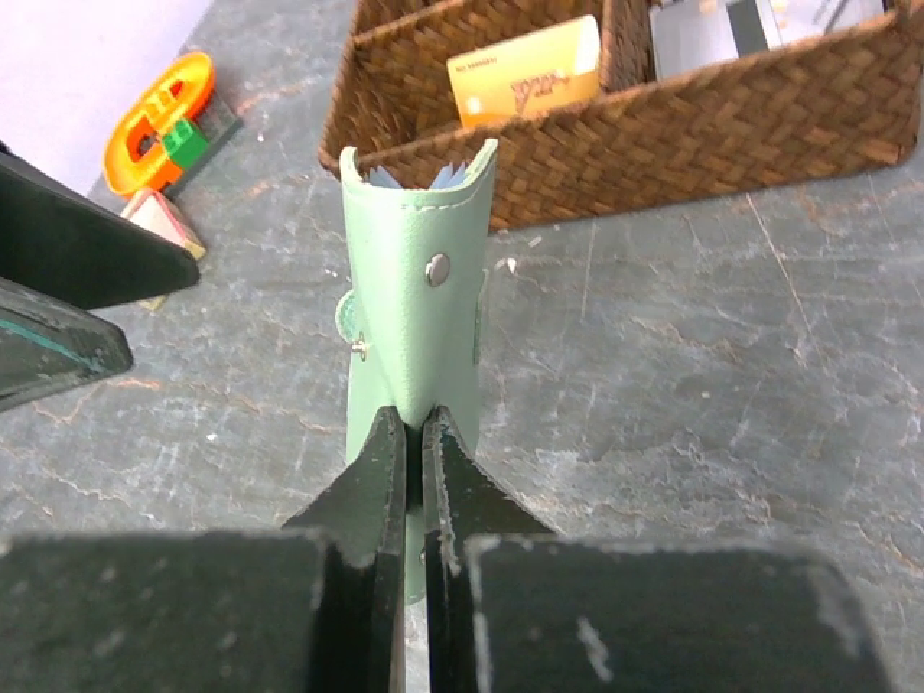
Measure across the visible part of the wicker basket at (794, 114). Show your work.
Actual span ≈ 26.6 cm
Edge pixels: (328, 114), (918, 114)
Span in pixels = 918 - 328 = 590 px
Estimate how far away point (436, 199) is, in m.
0.116
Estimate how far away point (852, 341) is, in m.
0.240
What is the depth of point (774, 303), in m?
0.260
